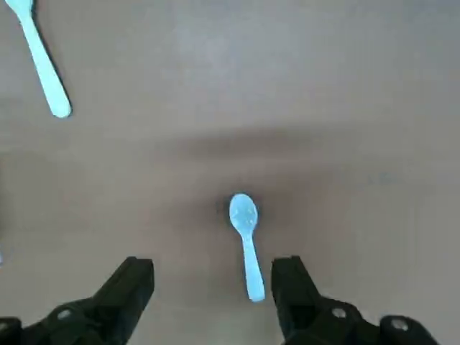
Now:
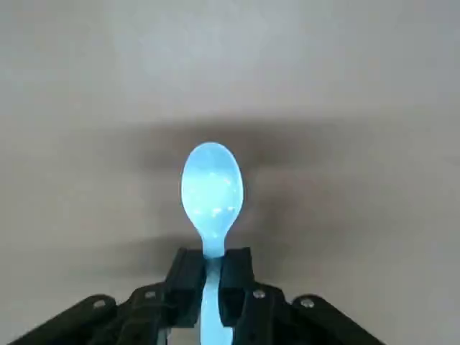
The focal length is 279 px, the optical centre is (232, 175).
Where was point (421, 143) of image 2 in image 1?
[346, 174]
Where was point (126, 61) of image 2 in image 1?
[192, 135]
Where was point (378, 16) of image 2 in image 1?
[318, 113]
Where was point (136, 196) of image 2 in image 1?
[195, 203]
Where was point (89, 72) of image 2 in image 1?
[173, 140]
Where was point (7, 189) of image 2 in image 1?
[125, 200]
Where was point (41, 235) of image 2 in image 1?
[141, 225]
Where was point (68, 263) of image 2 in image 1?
[154, 241]
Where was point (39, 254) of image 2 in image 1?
[138, 235]
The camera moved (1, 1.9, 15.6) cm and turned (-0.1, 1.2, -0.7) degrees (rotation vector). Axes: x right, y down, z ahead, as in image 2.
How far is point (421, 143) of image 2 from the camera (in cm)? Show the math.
Match in image 1: (346, 174)
Lens distortion: small
Corrected for the turn = (346, 174) rotated by (0.1, -1.2, 0.7) degrees = (339, 175)
Disparity in x = 339 - 421 = -82 px
Pixels from centre = 339 - 232 = 107 px
Depth = (focal length × move right - pixels from centre × move ahead) / disparity = (279 × 1 - 107 × 15.6) / (-82) = (279 - 1669.2) / (-82) = -1390.2 / (-82) = 17.0 cm
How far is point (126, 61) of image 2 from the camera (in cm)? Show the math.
Match in image 1: (192, 135)
Lens distortion: small
Corrected for the turn = (192, 135) rotated by (0.1, -1.2, 0.7) degrees = (187, 134)
Disparity in y = 134 - 61 = 73 px
Pixels from centre = 134 - 175 = -41 px
Depth = (focal length × move down - pixels from centre × move ahead) / disparity = (279 × 1.9 - (-41) × 15.6) / 73 = (530.1 - (-639.6)) / 73 = 1169.7 / 73 = 16.0 cm
